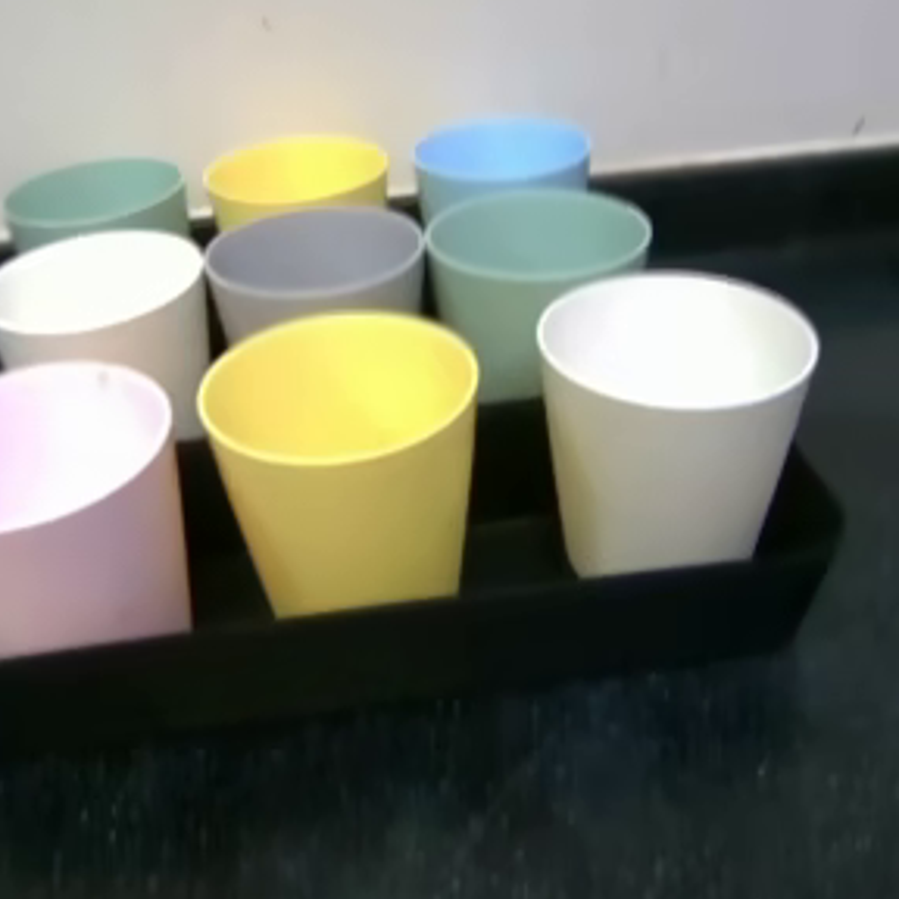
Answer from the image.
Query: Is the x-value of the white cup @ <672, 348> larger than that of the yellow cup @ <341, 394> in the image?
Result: Yes.
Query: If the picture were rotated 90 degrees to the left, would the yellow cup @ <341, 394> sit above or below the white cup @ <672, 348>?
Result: Below.
